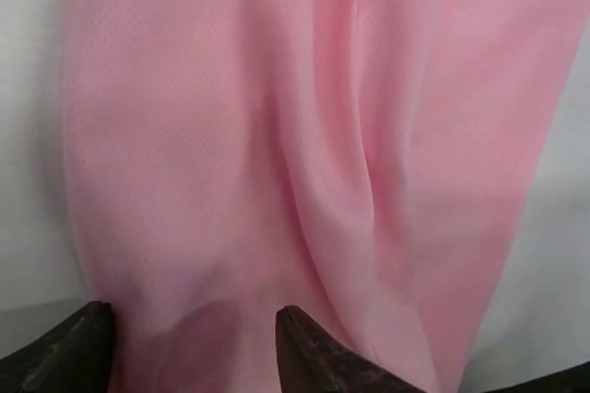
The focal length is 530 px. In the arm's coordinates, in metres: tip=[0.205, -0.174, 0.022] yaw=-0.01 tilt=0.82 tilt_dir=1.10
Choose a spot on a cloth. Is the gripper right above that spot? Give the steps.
Cloth: pixel (311, 105)
Spot straight below the gripper: (184, 304)
Gap right in the picture ≈ 0.040 m
Gap up in the picture ≈ 0.058 m
Picture right, in the arm's axes = (cos(yaw), sin(yaw)) = (cos(-0.01), sin(-0.01)) = (1.000, -0.010)
Picture up, in the arm's axes = (-sin(yaw), cos(yaw)) = (0.010, 1.000)
Move = gap right * picture right + gap up * picture up = 0.040 * (1.000, -0.010) + 0.058 * (0.010, 1.000) = (0.041, 0.058) m
Target = tip + move = (0.205, -0.174) + (0.041, 0.058) = (0.246, -0.116) m
Distance to move = sqrt(0.041^2 + 0.058^2) = 0.071 m
Lined up (within 0.02 m)? 0.071 >= 0.02, so no
